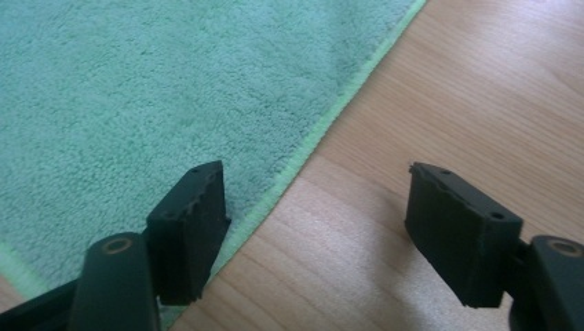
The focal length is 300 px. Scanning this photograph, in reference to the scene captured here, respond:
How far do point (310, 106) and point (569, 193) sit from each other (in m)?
0.11

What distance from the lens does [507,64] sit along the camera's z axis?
0.14 m

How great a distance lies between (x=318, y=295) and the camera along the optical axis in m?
0.10

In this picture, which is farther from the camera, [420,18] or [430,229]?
[420,18]

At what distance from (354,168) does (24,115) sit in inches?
4.79

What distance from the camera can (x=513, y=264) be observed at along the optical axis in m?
0.06

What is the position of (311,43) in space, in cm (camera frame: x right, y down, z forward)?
(0.9, -5.3, 13.0)

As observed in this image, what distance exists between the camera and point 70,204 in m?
0.09

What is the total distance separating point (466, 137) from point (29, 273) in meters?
0.16

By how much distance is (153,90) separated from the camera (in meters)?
0.11

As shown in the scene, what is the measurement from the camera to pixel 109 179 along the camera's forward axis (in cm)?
9.6

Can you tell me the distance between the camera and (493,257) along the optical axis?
0.06m

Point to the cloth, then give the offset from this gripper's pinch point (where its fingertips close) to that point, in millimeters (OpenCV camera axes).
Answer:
(138,88), offset (-68, -36, 2)

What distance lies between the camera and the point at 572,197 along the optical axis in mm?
114

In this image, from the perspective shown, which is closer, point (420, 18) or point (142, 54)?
point (142, 54)

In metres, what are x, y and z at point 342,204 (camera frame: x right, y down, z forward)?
(0.019, 0.015, 0.110)

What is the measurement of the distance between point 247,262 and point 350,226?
0.125 ft

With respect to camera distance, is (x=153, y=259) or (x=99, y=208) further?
(x=99, y=208)
